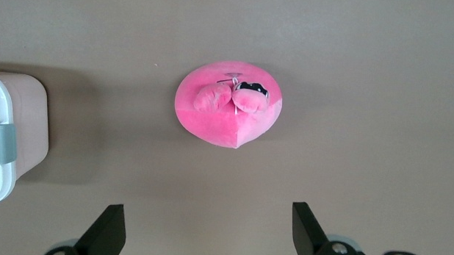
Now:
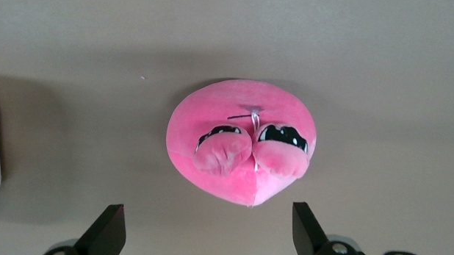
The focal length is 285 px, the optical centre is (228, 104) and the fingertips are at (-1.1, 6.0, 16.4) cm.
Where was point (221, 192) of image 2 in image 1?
[214, 135]
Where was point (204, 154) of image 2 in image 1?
[201, 97]
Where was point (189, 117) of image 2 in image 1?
[191, 84]
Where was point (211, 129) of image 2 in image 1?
[206, 86]
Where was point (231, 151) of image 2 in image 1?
[217, 92]
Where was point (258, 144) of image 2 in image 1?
[235, 91]
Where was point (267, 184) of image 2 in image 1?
[244, 124]
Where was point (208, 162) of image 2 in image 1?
[203, 102]
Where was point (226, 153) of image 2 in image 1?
[213, 93]
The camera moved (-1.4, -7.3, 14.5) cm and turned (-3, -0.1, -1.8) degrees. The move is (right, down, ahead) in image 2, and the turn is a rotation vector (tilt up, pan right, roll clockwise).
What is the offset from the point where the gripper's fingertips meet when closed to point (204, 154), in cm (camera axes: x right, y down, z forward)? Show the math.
In image 1: (201, 97)
Lens distortion: small
With the camera's turn undone = (201, 97) rotated by (3, 0.1, 1.8) degrees = (202, 81)
Shift in y = 81 - 154 = -73 px
Pixels from centre = 81 - 104 = -23 px
Depth = (focal length * move down - pixels from centre * move ahead) / shift = (285 * (-7.3) - (-23) * 14.5) / (-73) = (-2080.5 - (-333.5)) / (-73) = -1747 / (-73) = 23.9 cm
Right of the camera = (x - centre x) * depth / focal length = (204 - 228) * 23.9 / 285 = -2.0 cm
Down from the camera = (y - centre y) * depth / focal length = (154 - 104) * 23.9 / 285 = 4.2 cm
From the fingertips = (right, down, depth) - fingertips = (-2.0, 4.2, 23.9) - (-1.1, 6.0, 16.4) = (-0.9, -1.8, 7.5) cm
If I closed now, would that point be between the fingertips? no
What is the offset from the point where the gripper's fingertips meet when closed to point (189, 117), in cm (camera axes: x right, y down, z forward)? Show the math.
In image 1: (191, 84)
Lens distortion: small
With the camera's turn undone = (191, 84) rotated by (3, 0.1, 1.8) degrees = (192, 68)
Shift in y = 68 - 117 = -49 px
Pixels from centre = 68 - 104 = -36 px
Depth = (focal length * move down - pixels from centre * move ahead) / shift = (285 * (-7.3) - (-36) * 14.5) / (-49) = (-2080.5 - (-522)) / (-49) = -1558.5 / (-49) = 31.8 cm
Right of the camera = (x - centre x) * depth / focal length = (189 - 228) * 31.8 / 285 = -4.4 cm
Down from the camera = (y - centre y) * depth / focal length = (117 - 104) * 31.8 / 285 = 1.5 cm
From the fingertips = (right, down, depth) - fingertips = (-4.4, 1.5, 31.8) - (-1.1, 6.0, 16.4) = (-3.3, -4.5, 15.4) cm
If I closed now, would that point be between the fingertips? no
